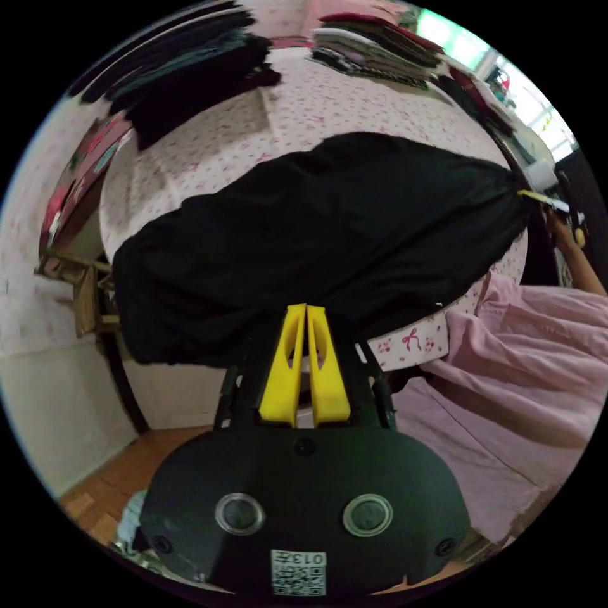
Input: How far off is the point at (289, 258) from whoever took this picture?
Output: 9.1 inches
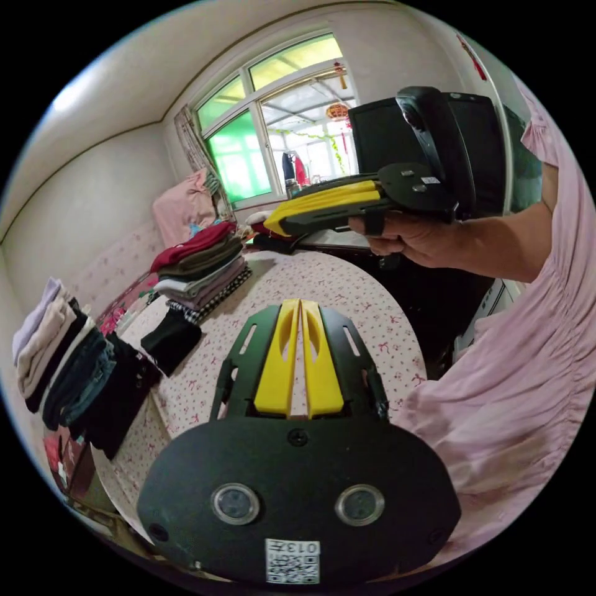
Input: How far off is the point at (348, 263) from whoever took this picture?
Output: 30.8 inches
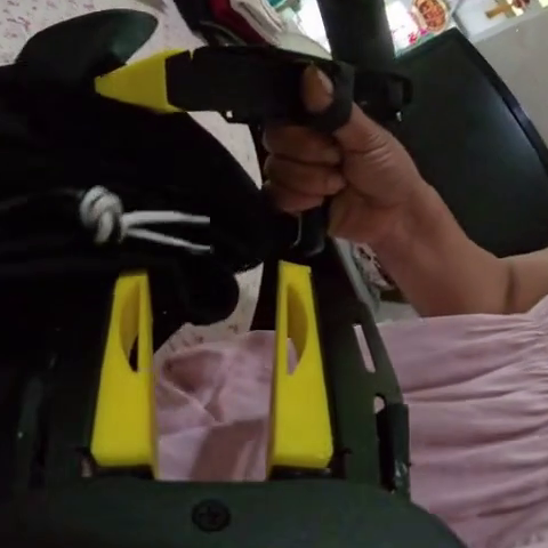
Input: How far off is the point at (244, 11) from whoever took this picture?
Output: 29.4 inches
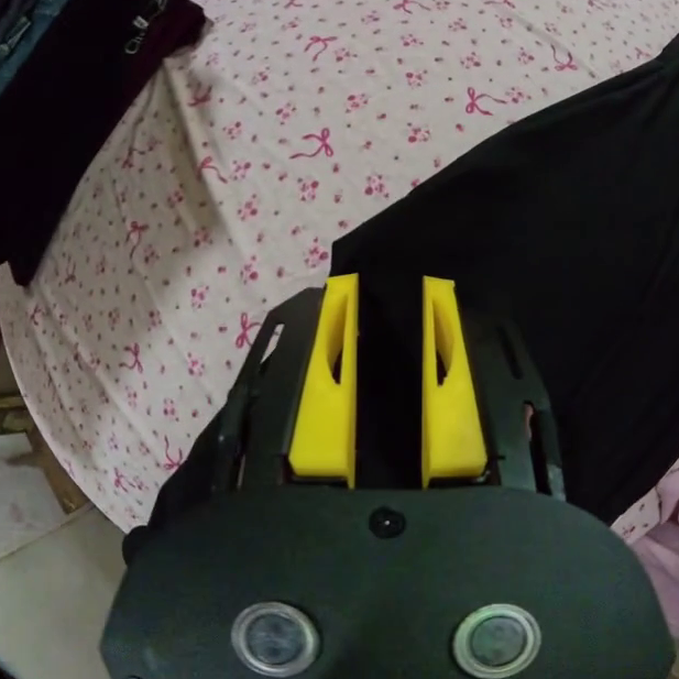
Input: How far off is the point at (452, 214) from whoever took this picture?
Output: 7.9 inches
